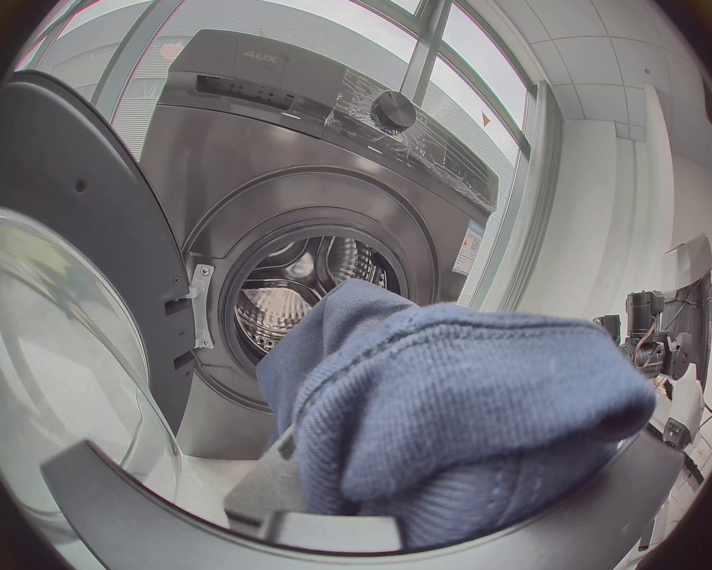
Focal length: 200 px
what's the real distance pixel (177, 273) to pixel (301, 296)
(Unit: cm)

43.6

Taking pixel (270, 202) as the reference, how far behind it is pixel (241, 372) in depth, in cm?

6.6

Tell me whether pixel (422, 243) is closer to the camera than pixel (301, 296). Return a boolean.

True

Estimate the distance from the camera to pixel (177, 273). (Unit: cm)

16.1

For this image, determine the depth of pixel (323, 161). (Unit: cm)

22.6

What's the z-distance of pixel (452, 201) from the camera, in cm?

32.1

